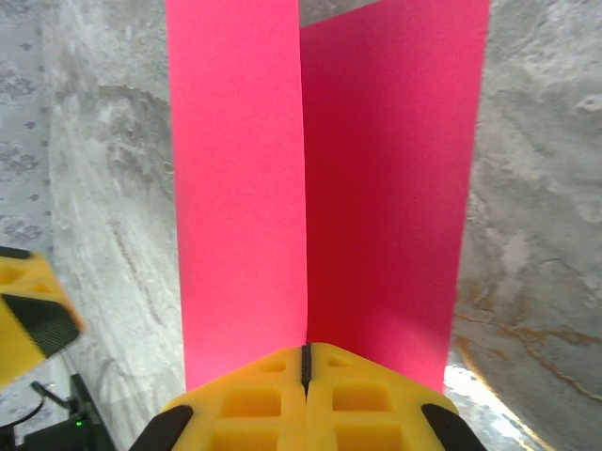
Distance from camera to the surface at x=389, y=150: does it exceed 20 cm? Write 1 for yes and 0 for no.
0

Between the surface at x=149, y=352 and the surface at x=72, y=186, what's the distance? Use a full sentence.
A straight line from the surface at x=149, y=352 to the surface at x=72, y=186 would be 26.3 cm long.

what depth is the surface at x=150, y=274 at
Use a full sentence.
In this image, the depth of the surface at x=150, y=274 is roughly 26.1 cm.

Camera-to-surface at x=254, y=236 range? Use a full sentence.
The range from the camera to the surface at x=254, y=236 is 10.1 cm.

